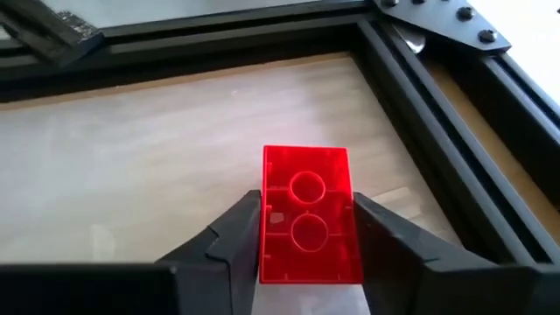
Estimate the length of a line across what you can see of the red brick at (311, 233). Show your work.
Real span: about 4.7 cm
Edges: (311, 147), (311, 283)
Apparent span = 283 - 147 = 136 px
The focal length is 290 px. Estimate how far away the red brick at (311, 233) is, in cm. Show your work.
Depth = focal length * real span / apparent span = 290 * 4.7 / 136 = 10.0 cm
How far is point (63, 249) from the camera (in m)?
0.10
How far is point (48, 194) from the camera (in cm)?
11.4
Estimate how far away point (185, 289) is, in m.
0.04
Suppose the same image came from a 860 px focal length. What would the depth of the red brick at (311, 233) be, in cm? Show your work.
Depth = focal length * real span / apparent span = 860 * 4.7 / 136 = 29.7 cm
